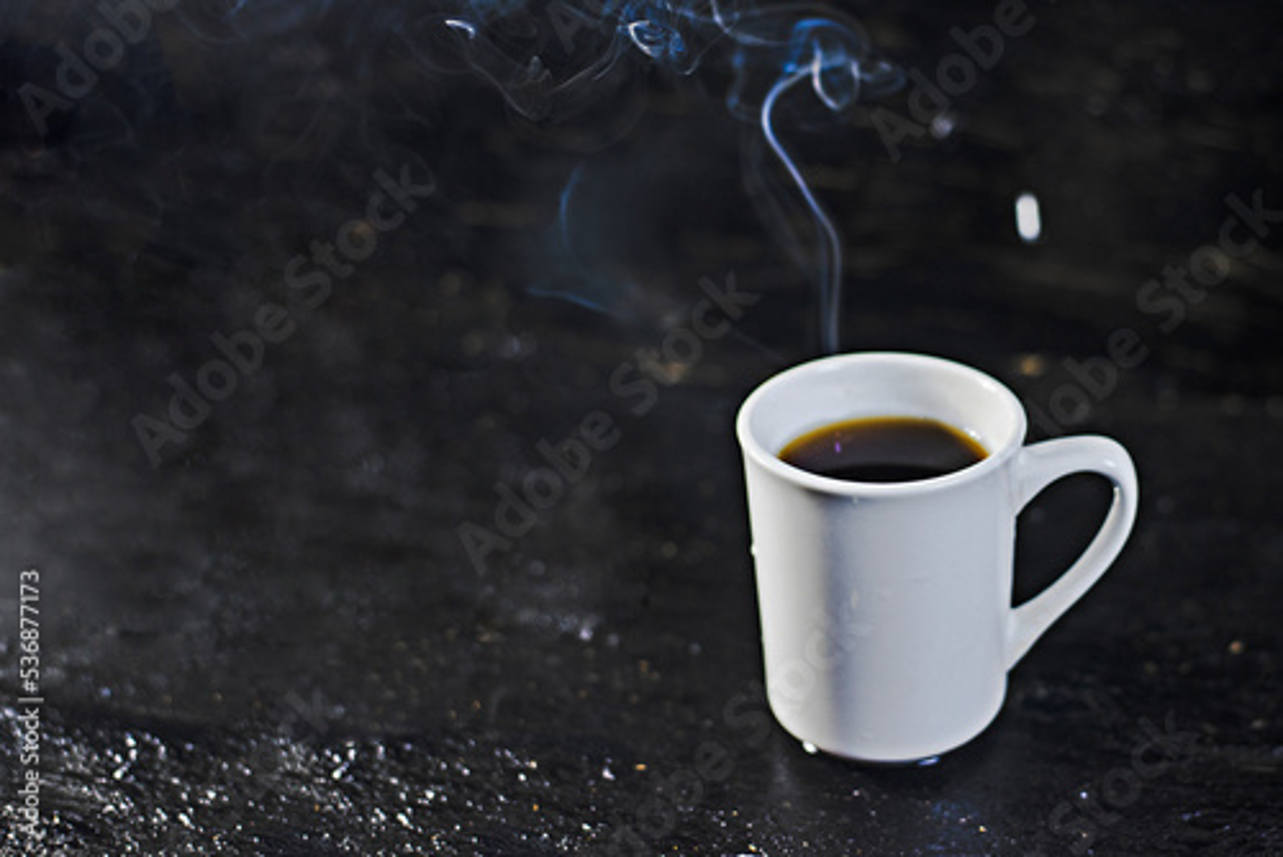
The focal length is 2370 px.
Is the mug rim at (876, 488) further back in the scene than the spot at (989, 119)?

No.

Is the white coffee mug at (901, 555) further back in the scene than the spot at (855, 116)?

No.

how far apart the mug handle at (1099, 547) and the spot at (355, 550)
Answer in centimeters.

I'd say 24.6 centimeters.

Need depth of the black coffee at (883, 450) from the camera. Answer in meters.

Around 0.677 meters.

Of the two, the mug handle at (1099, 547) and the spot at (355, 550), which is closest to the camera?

the mug handle at (1099, 547)

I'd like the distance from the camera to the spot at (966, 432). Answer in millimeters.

Depth: 676 millimeters.

